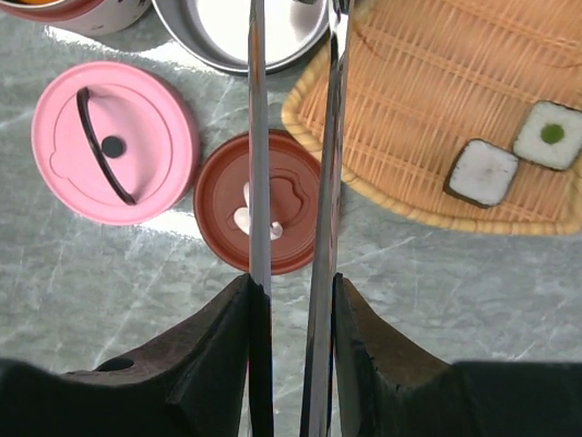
[request] What is the distance between the camera and the point at (517, 136)?
[reply] about 317 mm
[request] The point at (570, 42) vs the point at (3, 325), which is nearer the lens?
[reply] the point at (570, 42)
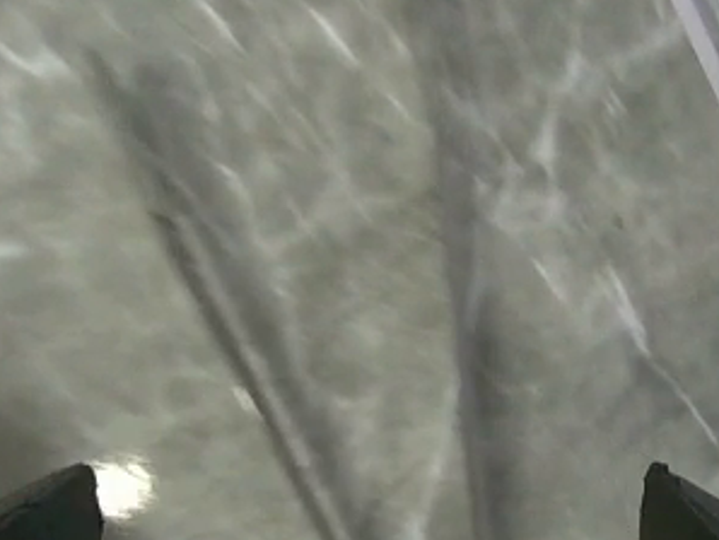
[request] What is the distance between the camera and the point at (285, 141)?
[reply] about 328 mm
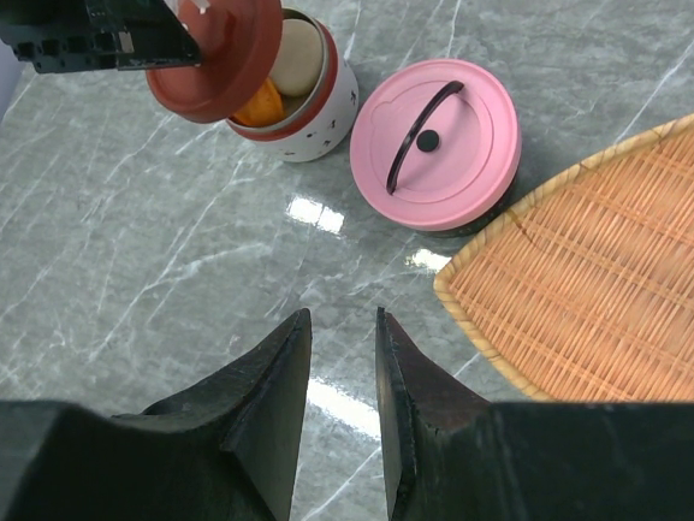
[request] What is the distance between the camera and the point at (622, 473)?
[reply] about 30 mm
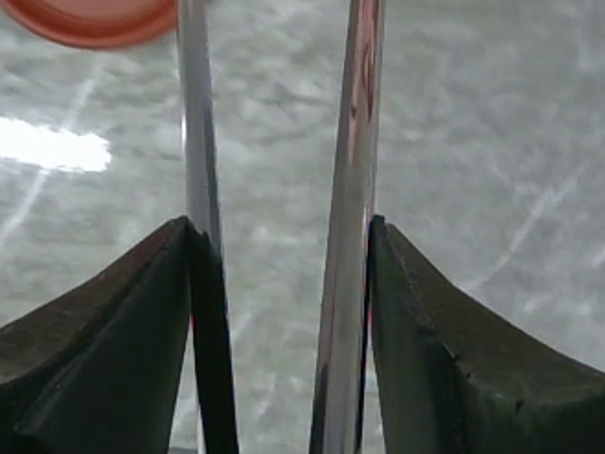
[request] What is the distance between the camera and the point at (149, 63)?
[reply] about 341 mm
